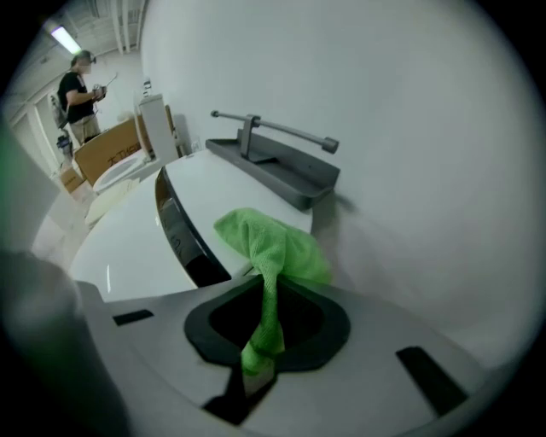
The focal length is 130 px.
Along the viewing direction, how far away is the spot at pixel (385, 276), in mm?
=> Maybe 222 millimeters.
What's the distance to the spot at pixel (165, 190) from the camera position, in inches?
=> That's 7.2 inches.
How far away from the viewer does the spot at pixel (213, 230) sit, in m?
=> That's 0.142 meters.
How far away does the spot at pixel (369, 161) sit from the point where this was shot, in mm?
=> Roughly 162 millimeters.
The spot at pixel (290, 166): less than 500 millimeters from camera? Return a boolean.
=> true
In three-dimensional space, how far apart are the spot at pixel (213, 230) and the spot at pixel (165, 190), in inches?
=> They're about 5.4 inches apart.
